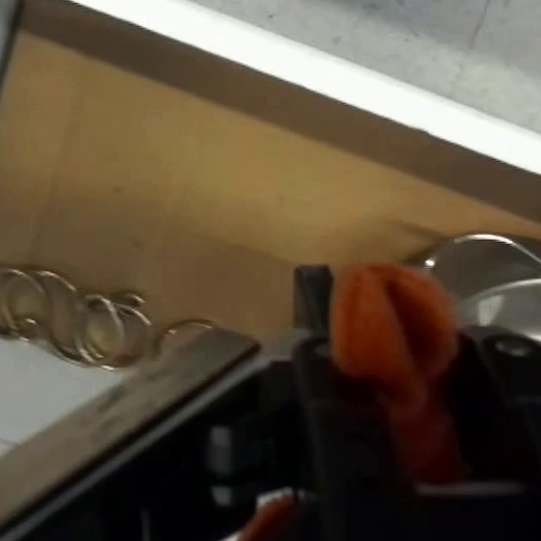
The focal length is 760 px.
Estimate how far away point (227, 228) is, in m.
0.321
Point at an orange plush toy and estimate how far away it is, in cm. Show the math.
Pixel: (393, 331)
Opposite edges: (341, 374), (448, 372)
Span in pixels = sqrt((448 - 341)^2 + (374 - 372)^2) = 107 px
Physical span ≈ 1.7 cm
Distance = focal length * physical span / span in pixels = 760 * 1.7 / 107 = 12.1 cm
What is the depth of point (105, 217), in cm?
31.8
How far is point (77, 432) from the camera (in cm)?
10.5
